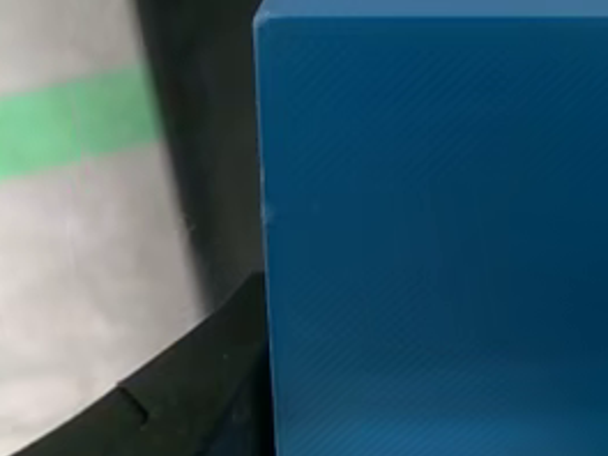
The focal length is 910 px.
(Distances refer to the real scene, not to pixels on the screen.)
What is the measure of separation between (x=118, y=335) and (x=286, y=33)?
0.18 metres

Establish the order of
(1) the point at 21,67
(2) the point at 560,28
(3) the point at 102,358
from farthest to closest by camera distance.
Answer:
(3) the point at 102,358, (1) the point at 21,67, (2) the point at 560,28

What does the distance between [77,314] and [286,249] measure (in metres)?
0.17

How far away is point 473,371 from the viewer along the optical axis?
7.7cm

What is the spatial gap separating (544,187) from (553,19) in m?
0.01

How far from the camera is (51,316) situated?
0.760 ft

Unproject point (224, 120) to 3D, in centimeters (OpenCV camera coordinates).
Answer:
(-1.9, -2.6, 22.1)

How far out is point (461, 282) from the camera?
74mm

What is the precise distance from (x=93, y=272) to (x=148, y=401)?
161mm

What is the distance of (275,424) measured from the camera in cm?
8.1

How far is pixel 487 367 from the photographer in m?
0.08

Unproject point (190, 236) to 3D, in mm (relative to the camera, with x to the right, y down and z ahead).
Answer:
(-21, 1, 170)

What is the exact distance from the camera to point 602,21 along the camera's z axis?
64 mm

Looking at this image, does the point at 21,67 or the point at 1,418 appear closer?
the point at 21,67

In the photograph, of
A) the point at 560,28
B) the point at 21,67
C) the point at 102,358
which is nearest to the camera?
the point at 560,28

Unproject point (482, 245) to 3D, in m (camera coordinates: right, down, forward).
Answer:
(0.014, 0.001, 0.072)

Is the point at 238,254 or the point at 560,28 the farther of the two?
the point at 238,254

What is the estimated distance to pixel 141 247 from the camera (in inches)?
9.03

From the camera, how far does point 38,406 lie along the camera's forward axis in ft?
0.78

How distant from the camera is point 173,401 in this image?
0.07 meters

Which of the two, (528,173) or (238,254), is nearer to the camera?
(528,173)

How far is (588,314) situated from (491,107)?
20mm

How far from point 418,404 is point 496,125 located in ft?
0.09
